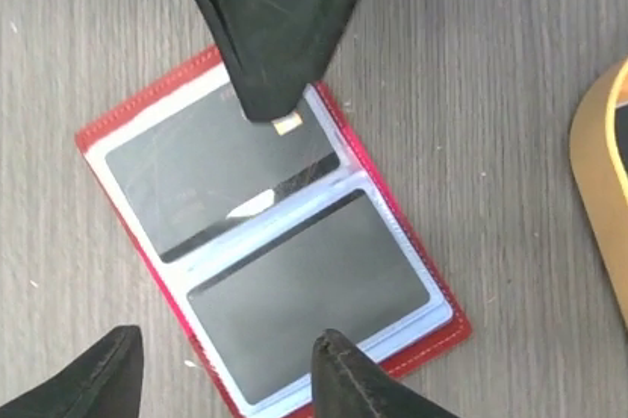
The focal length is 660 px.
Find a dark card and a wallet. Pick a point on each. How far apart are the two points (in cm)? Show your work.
Dark card: pixel (330, 277), depth: about 26.5 cm
Wallet: pixel (273, 237), depth: about 26.8 cm
Gap across the image: about 2.8 cm
Depth gap = 26.8 - 26.5 = 0.3 cm
Distance = sqrt(gap across the image^2 + depth gap^2) = sqrt(2.8^2 + 0.3^2) = 2.8 cm
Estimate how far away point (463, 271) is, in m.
0.270
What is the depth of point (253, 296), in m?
0.268
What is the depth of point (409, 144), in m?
0.274
